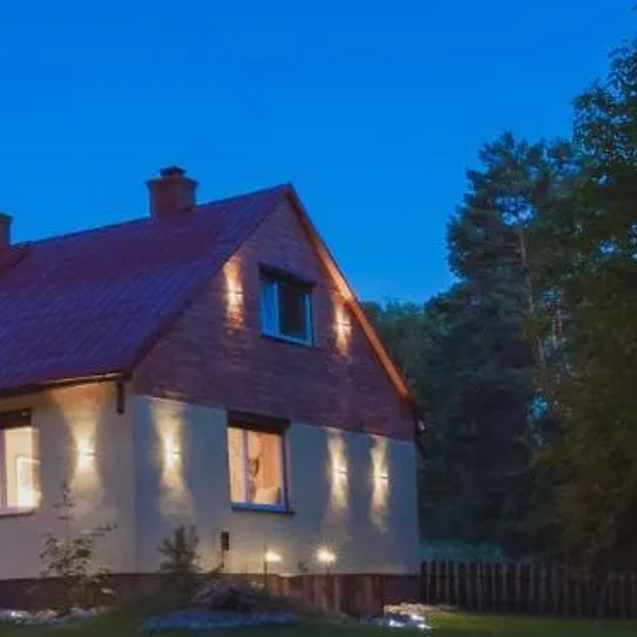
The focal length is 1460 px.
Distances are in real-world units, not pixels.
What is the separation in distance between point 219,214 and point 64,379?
576 cm

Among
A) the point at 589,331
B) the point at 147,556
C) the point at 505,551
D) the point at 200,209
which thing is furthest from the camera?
the point at 505,551

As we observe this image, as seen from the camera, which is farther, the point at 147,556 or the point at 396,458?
the point at 396,458

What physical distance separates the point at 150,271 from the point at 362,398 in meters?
5.17

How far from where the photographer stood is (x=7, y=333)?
76.7ft

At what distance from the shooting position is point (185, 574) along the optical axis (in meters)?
19.9

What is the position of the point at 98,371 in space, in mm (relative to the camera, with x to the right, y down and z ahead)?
(-3063, 734, 20382)

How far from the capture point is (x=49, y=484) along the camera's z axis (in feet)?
69.7

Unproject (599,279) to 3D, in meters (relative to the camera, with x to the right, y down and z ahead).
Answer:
(2.59, -0.36, 13.61)

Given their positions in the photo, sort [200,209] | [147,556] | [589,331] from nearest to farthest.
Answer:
1. [589,331]
2. [147,556]
3. [200,209]

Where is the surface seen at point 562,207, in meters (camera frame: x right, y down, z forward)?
(2.86, -1.31, 17.30)

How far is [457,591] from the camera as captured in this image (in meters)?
30.1

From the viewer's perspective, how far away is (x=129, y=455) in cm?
2060

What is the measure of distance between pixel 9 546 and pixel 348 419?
7254 mm

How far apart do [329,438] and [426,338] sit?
46672 millimetres

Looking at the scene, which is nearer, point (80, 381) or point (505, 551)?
point (80, 381)

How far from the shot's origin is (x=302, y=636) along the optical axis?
16.0 m

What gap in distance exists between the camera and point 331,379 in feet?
85.5

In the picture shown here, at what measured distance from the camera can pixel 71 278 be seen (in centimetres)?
2501

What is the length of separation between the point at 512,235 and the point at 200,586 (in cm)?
3596

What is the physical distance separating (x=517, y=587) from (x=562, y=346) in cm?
495

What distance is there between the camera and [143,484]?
816 inches
